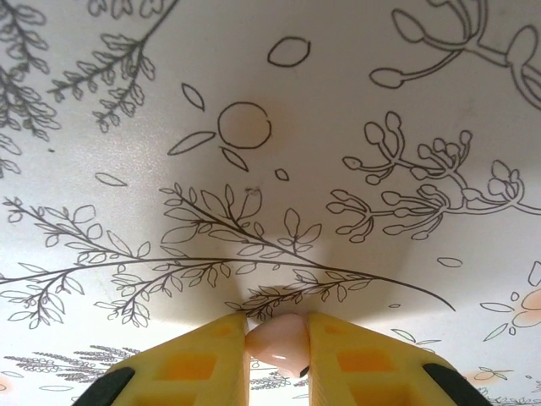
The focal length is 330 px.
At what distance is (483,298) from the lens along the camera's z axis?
0.288ft

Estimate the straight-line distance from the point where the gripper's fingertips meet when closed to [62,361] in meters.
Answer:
0.071

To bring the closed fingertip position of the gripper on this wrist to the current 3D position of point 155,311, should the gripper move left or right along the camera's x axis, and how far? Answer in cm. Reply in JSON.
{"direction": "left", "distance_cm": 3.3}

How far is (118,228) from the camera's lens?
70 mm

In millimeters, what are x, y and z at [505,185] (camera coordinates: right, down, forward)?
(46, -3, 65)

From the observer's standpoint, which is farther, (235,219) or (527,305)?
(527,305)

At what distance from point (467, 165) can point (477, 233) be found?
0.066ft

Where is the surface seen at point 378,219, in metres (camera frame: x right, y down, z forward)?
(0.022, 0.004, 0.070)

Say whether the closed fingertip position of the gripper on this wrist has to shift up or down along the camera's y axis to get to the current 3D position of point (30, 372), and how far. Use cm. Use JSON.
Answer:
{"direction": "down", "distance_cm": 2.1}

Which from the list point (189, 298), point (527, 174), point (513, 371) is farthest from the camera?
point (513, 371)

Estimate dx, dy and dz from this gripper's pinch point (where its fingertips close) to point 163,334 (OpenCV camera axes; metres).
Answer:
(-0.033, 0.003, 0.002)

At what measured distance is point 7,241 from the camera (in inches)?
2.81

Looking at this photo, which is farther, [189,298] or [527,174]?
[189,298]

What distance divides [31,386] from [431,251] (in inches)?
5.46

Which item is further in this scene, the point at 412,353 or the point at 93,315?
the point at 93,315

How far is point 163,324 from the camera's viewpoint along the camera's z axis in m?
0.092

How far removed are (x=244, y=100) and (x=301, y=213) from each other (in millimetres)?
26

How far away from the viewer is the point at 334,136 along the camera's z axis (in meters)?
0.057

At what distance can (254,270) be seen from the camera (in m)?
0.079

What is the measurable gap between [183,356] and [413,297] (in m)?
0.059

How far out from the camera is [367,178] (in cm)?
6.3

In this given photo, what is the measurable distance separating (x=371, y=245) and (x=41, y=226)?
0.071 metres

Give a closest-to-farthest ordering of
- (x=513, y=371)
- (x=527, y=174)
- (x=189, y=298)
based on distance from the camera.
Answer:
(x=527, y=174)
(x=189, y=298)
(x=513, y=371)

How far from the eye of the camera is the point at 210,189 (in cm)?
6.4

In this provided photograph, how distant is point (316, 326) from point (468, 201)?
44 millimetres

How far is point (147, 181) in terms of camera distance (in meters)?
0.062

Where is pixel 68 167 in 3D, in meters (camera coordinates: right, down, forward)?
(-0.038, -0.006, 0.060)
